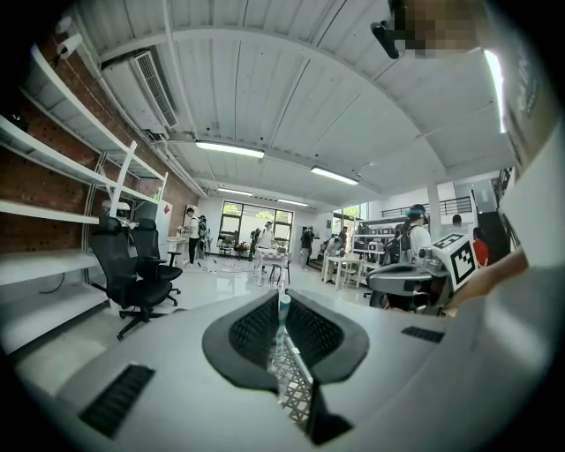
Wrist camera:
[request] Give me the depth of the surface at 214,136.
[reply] 214.3 centimeters
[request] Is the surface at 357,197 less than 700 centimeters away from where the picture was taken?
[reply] yes
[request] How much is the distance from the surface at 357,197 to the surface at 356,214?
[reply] 99.4 centimeters
